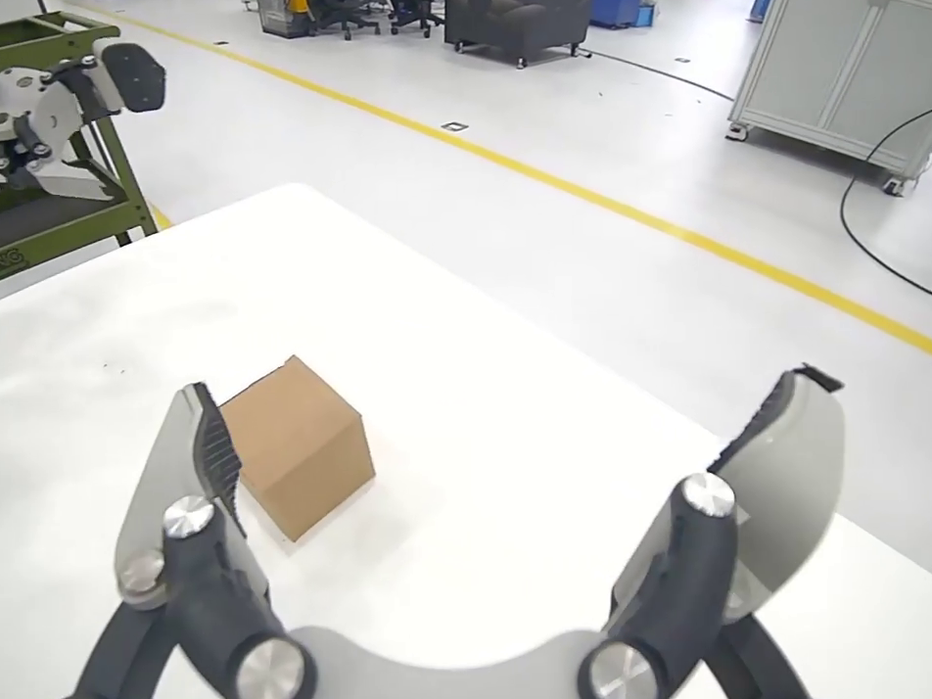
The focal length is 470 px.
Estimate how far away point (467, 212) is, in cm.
195.8
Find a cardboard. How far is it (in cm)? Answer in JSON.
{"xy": [302, 444], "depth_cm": 31.9}
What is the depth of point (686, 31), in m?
4.77
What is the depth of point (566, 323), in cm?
149.3
